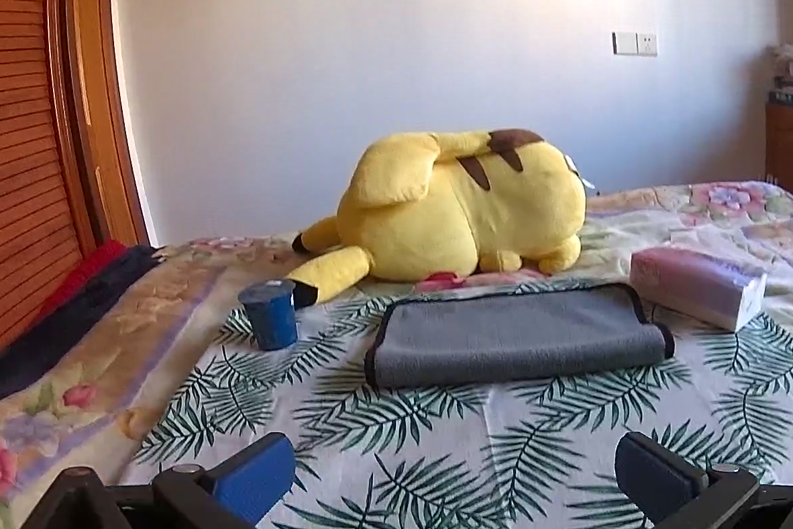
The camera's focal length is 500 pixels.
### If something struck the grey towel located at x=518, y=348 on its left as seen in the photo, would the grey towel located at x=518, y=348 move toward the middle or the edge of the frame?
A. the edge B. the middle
A

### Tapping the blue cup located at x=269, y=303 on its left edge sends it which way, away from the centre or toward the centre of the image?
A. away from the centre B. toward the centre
B

